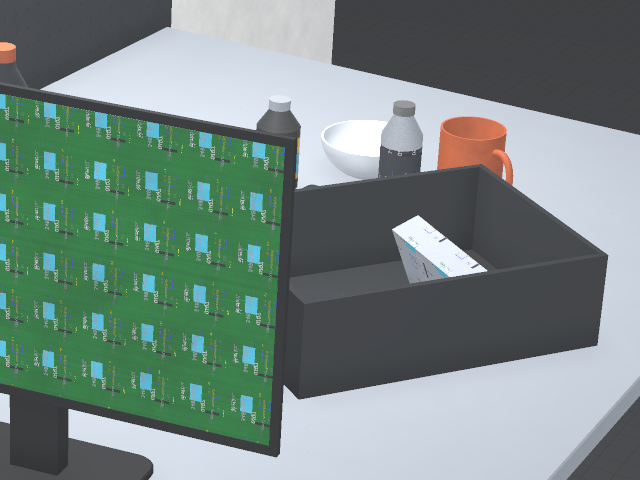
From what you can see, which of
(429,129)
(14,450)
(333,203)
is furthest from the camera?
(429,129)

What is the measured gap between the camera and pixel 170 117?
205.4 cm

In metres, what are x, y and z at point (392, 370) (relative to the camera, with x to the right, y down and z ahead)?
(0.083, 0.150, 2.515)

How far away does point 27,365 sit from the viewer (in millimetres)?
2217

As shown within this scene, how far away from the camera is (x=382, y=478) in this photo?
2.322 meters

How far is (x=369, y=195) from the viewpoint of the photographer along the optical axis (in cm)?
276.5

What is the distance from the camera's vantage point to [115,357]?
2.176 m

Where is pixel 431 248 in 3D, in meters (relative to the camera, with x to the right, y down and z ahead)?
(0.134, 0.010, 2.638)

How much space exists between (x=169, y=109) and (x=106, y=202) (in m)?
1.186

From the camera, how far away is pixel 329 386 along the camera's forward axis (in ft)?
8.149

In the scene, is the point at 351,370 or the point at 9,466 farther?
the point at 351,370

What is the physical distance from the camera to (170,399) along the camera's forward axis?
85.49 inches

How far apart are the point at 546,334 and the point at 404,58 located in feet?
9.827

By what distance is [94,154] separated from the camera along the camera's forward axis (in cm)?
209.8

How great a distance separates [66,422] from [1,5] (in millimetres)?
1084

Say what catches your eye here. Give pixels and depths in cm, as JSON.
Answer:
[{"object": "bottle", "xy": [401, 142], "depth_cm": 295.1}]

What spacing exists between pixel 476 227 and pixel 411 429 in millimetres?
497

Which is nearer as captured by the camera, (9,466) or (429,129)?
(9,466)
